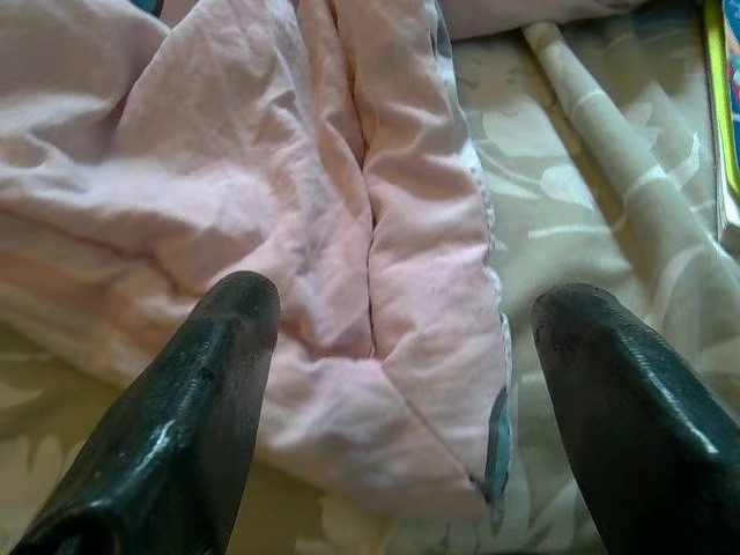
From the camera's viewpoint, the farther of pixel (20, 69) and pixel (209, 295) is pixel (20, 69).
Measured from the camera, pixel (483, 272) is 17.6 cm away.
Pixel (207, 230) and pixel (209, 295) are 7.1 cm apart.
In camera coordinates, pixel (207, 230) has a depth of 15.8 cm.
